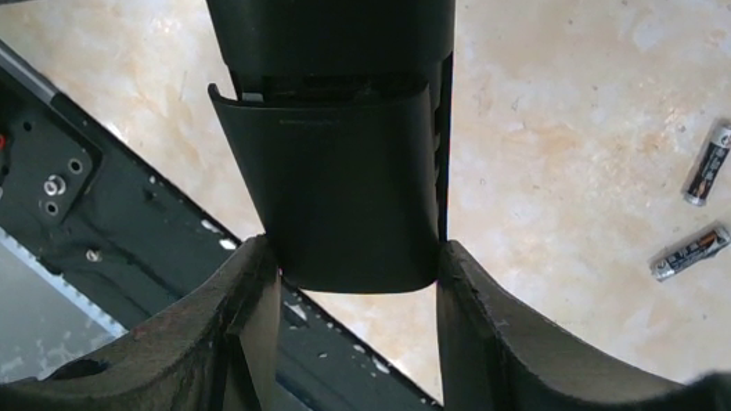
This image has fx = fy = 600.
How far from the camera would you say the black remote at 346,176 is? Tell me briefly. About 11.2 centimeters.
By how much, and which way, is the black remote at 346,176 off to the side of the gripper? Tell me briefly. Approximately 0.1 centimeters left.
